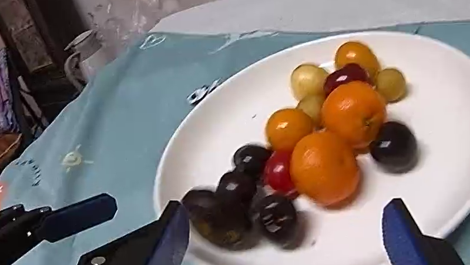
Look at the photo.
Is the orange at (323, 166) small enough across to fit a 0.8 inches opening?
a. Yes
b. No

b

Depth estimate for the white plate, please.
a. 34.0 inches
b. 22.4 inches
c. 9.7 inches
d. 14.7 inches

c

Please tell me the depth of the orange at (323, 166) as seen from the camera.
a. 8.2 inches
b. 3.8 inches

a

